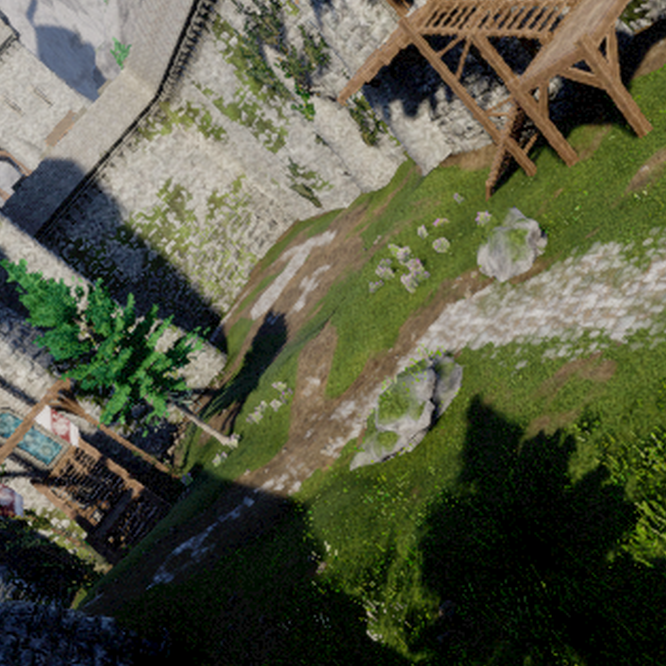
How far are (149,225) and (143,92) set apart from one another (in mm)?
9263

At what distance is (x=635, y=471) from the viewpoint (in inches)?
438

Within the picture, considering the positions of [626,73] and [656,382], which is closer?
[656,382]

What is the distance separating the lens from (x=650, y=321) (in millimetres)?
14236

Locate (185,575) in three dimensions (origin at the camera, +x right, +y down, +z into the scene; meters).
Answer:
(-4.63, 7.78, 20.93)

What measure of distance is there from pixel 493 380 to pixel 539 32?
38.5 ft

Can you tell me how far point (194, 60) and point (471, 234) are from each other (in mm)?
28965

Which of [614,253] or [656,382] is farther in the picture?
[614,253]

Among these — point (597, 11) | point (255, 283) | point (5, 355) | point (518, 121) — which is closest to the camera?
point (597, 11)

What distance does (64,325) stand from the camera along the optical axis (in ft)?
94.4

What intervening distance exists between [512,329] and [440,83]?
15.6 meters

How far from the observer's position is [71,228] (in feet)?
172

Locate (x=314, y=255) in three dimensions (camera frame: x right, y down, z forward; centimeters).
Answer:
(-93, -448, 4516)

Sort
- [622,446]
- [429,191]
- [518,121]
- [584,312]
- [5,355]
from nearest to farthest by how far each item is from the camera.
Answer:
[622,446] < [584,312] < [518,121] < [429,191] < [5,355]

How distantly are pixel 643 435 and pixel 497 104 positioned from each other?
1722 cm

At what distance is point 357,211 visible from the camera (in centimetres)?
4334

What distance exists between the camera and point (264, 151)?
171 ft

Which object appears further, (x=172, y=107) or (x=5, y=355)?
(x=172, y=107)

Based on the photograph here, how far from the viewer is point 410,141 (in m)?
33.5

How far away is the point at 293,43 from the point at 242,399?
1935cm

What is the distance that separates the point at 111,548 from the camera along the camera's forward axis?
30.0 m

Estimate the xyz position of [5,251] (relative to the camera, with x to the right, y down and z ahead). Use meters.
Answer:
(-18.83, -4.19, 42.91)

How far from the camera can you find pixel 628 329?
1462cm
